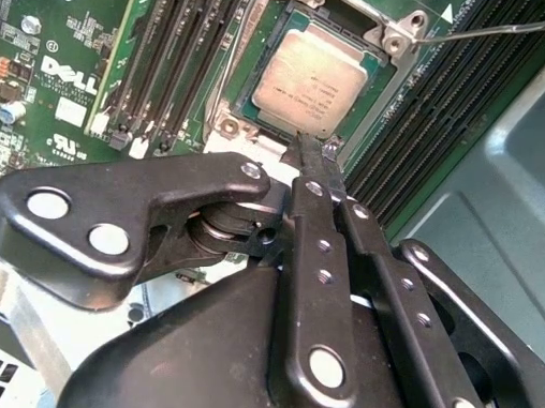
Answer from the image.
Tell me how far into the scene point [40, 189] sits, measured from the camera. 70 millimeters
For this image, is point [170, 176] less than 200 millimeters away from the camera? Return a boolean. true
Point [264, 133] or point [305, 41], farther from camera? point [264, 133]
